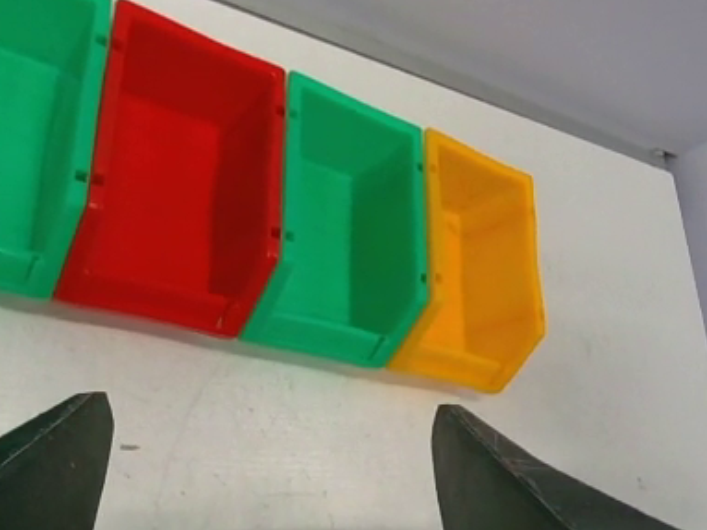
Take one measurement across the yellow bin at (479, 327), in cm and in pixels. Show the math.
Actual size ≈ 18.1 cm
Edges: (460, 383), (497, 160)
Size in pixels = √((497 - 460)² + (383 - 160)²) = 226 px
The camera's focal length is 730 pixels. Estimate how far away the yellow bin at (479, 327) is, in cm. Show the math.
Depth = focal length × actual size / size in pixels = 730 × 18.1 / 226 = 58.5 cm
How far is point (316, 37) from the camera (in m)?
0.639
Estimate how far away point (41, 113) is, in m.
0.468
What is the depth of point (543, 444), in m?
0.653
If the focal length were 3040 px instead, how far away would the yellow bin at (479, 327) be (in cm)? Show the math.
Depth = focal length × actual size / size in pixels = 3040 × 18.1 / 226 = 243.5 cm
